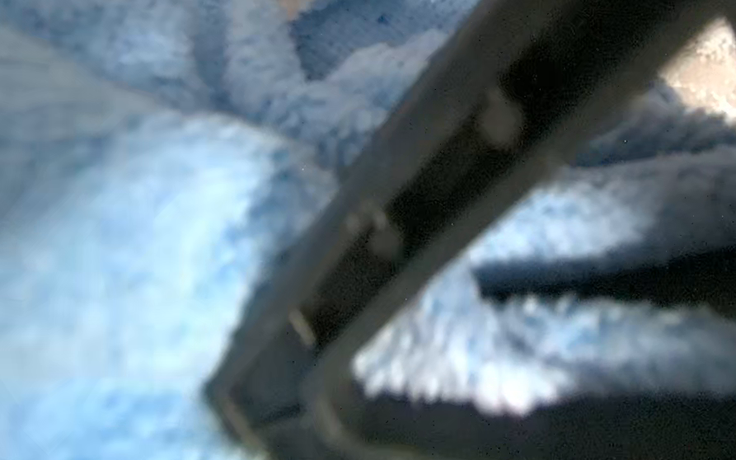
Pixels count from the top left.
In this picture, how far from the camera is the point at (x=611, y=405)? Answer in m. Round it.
0.05 meters or so.

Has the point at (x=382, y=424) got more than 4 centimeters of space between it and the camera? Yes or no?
Yes

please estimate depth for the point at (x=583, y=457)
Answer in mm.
Maybe 48 millimeters.

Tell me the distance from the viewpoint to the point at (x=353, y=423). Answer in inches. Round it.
Around 2 inches.

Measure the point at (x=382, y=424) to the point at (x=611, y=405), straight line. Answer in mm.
Around 22 millimeters.

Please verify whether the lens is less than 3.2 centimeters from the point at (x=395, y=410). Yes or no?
No

